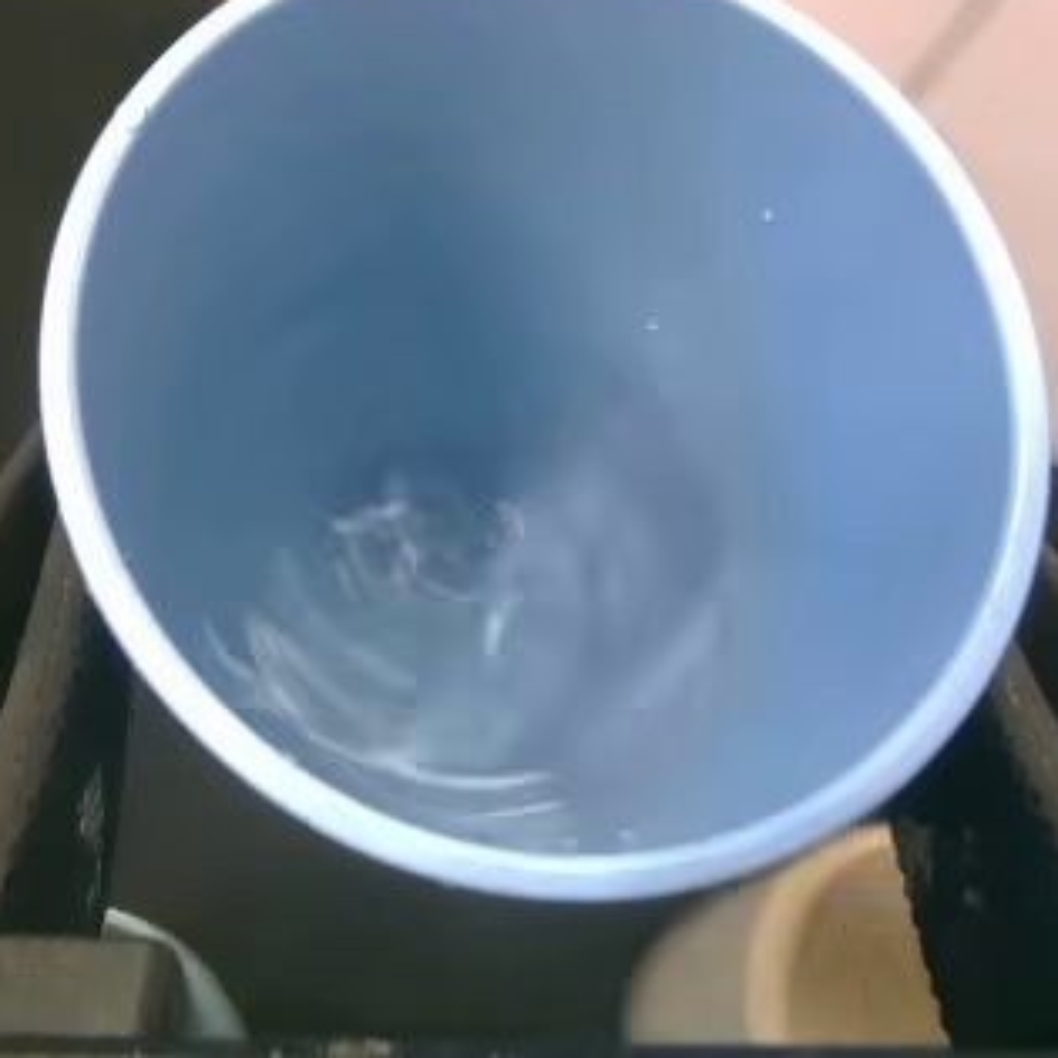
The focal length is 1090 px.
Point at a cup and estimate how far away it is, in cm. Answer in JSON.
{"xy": [535, 287], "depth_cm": 12.6}
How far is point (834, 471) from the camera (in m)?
0.105
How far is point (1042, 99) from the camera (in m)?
0.365
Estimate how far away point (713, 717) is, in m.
0.109
